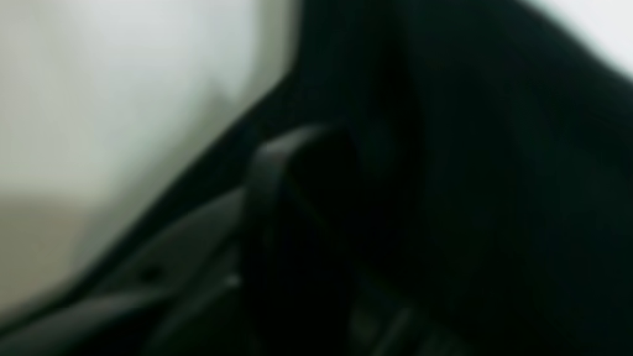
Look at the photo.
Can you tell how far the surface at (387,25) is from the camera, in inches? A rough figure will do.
It's 7 inches away.
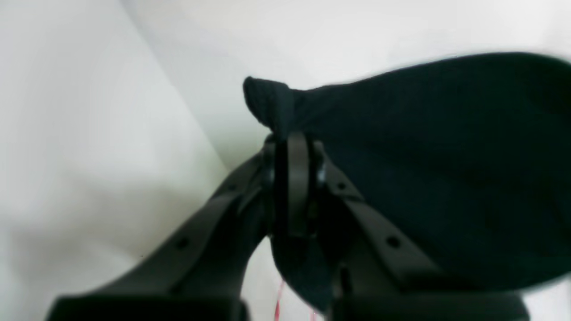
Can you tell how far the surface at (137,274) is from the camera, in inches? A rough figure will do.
It's 2 inches away.
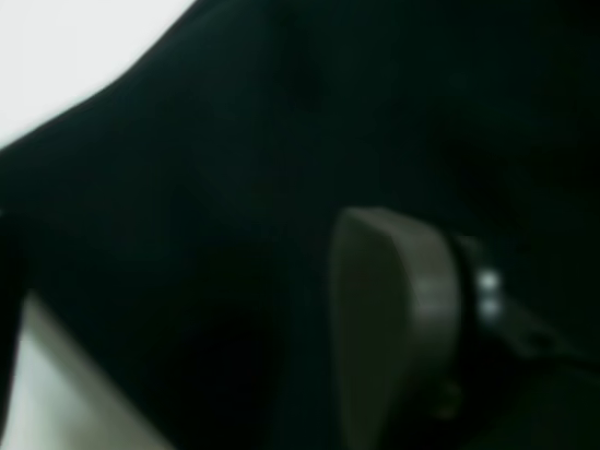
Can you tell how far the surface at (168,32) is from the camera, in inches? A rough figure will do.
It's 7 inches away.
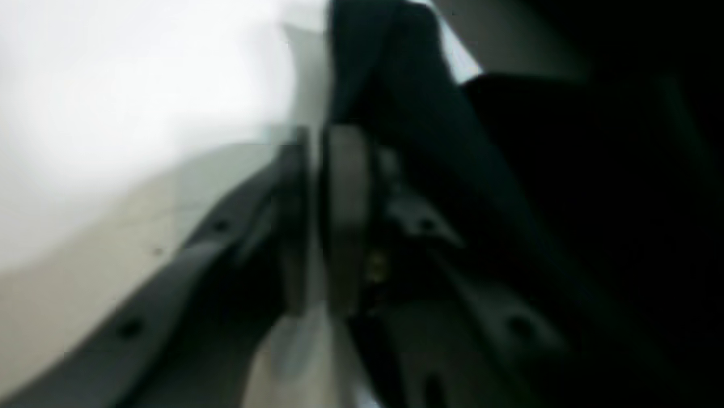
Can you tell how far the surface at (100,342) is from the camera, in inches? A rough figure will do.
It's 2 inches away.
